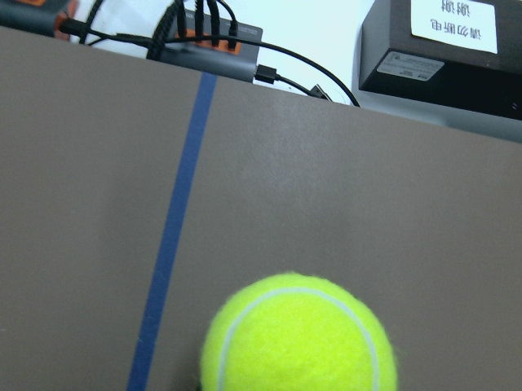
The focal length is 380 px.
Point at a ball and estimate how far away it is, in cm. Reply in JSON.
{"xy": [276, 315], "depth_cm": 14.5}
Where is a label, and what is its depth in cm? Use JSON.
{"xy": [462, 24], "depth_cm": 33.5}
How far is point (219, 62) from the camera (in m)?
0.321
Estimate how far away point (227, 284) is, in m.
0.220
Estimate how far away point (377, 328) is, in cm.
15.9
